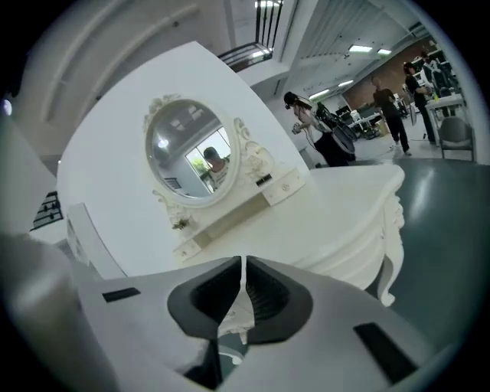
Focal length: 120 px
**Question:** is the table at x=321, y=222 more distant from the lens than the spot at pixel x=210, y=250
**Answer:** nope

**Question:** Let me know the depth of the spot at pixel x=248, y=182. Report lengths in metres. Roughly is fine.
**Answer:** 0.54 m

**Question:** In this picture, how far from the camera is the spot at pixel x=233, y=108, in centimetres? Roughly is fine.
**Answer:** 48 cm

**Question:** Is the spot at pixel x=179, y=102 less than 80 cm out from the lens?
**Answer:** yep

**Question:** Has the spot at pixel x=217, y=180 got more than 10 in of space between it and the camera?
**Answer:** yep

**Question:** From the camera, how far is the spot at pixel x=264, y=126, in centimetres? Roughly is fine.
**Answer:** 50 cm

